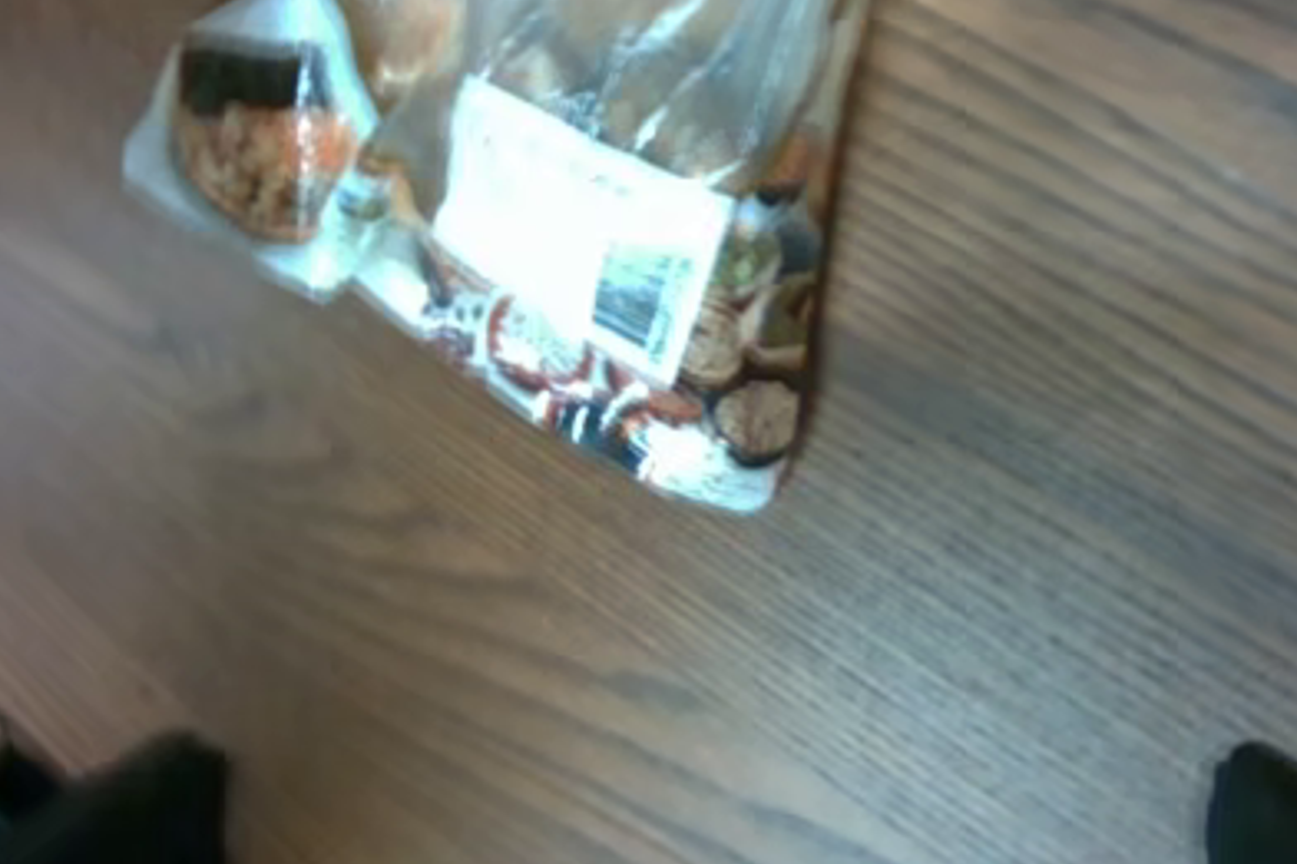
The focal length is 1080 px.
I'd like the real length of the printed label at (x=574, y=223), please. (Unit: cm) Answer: 4.7 centimetres
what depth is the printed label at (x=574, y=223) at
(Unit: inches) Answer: 6.8 inches
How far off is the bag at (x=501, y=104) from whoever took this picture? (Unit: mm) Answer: 171 millimetres
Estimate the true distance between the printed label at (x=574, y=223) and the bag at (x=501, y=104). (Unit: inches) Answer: 0.9 inches
